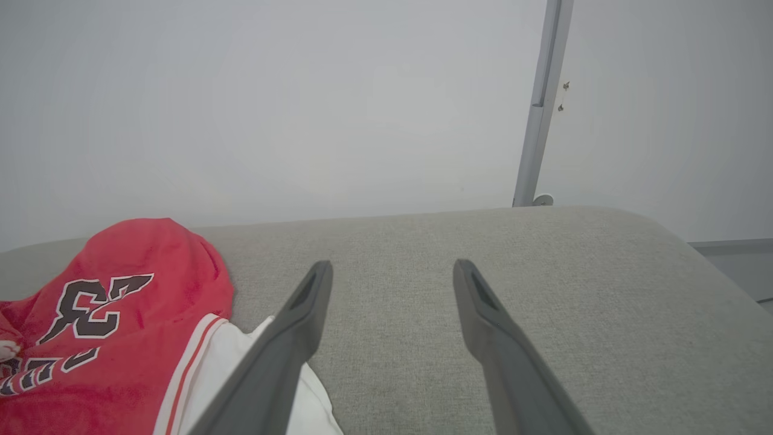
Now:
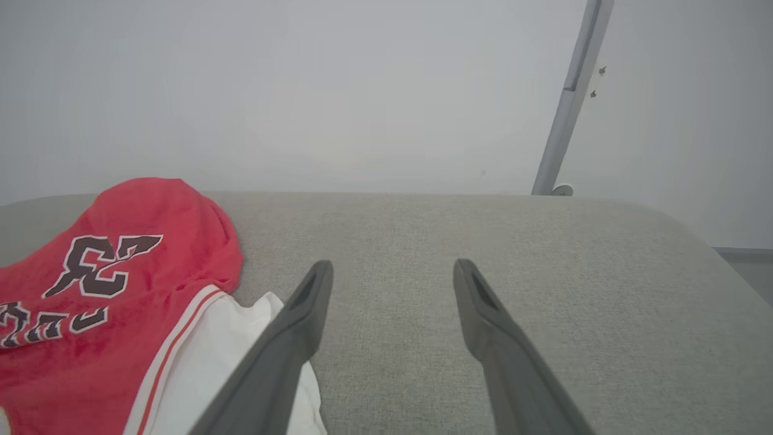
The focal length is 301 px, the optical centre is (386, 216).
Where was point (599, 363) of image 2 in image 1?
[583, 364]
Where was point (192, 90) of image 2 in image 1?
[179, 132]
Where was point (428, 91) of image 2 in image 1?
[405, 117]
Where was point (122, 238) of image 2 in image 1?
[113, 279]
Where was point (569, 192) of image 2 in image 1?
[549, 201]
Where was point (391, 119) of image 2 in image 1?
[372, 146]
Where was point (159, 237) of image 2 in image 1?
[150, 275]
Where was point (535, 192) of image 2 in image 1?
[516, 204]
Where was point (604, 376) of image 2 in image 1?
[589, 376]
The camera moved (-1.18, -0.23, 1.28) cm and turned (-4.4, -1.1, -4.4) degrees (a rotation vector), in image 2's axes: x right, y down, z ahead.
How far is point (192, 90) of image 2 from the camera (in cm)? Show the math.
Same point in image 1: (179, 132)
Lens distortion: small
Corrected for the turn = (179, 132) rotated by (4.4, 1.1, 4.4) degrees = (190, 92)
Disparity in x = 190 - 192 = -2 px, too small to triangulate
Depth ≈ 50.4 cm
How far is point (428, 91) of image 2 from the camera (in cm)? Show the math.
Same point in image 1: (405, 117)
Lens distortion: small
Corrected for the turn = (405, 117) rotated by (4.4, 1.1, 4.4) degrees = (420, 93)
Disparity in x = 420 - 428 = -8 px, too small to triangulate
Depth ≈ 50.1 cm
